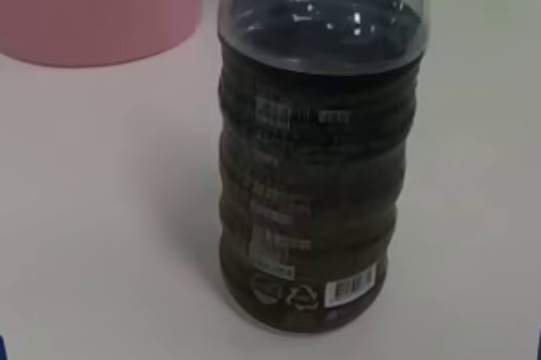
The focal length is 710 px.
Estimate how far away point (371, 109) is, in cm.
22.1
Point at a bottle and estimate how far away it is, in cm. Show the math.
Pixel: (322, 38)
Edges: (223, 69), (417, 69)
Size in the image = 417 - 223 = 194 px
True size ~ 6.2 cm
Distance from the camera = focal length * true size / size in the image = 710 * 6.2 / 194 = 22.7 cm
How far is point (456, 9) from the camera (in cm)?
53.4
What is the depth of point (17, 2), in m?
0.416
